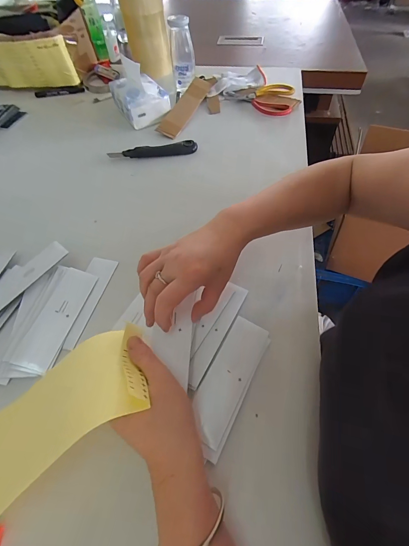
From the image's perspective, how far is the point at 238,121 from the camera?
0.622 m

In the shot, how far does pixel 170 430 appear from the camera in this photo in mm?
259

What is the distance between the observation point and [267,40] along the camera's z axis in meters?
0.872

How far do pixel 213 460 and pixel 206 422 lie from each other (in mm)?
33

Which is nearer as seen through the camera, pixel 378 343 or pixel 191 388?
pixel 378 343

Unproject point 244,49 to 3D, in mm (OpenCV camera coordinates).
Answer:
(136, -749, 856)

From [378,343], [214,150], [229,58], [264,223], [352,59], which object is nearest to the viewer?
[378,343]

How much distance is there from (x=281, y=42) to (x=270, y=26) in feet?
0.572

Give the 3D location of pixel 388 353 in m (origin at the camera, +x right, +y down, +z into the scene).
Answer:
(0.152, 0.064, 0.235)

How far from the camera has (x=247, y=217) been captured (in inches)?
12.81

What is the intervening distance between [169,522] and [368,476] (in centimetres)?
15.2

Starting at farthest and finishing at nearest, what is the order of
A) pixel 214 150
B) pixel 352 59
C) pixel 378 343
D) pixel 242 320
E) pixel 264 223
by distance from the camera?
1. pixel 352 59
2. pixel 214 150
3. pixel 242 320
4. pixel 264 223
5. pixel 378 343

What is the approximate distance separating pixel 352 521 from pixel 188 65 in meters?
0.832

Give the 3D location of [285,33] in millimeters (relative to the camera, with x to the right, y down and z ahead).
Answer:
(293, -861, 904)

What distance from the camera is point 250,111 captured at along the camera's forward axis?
0.635 m

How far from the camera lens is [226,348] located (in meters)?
0.359

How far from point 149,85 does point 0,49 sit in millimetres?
383

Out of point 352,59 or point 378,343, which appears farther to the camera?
point 352,59

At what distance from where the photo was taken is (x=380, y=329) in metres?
0.247

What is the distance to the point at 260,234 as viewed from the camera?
0.340m

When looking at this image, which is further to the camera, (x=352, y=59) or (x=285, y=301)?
(x=352, y=59)

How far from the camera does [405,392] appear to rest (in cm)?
21.1

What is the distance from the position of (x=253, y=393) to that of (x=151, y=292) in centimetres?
16.5
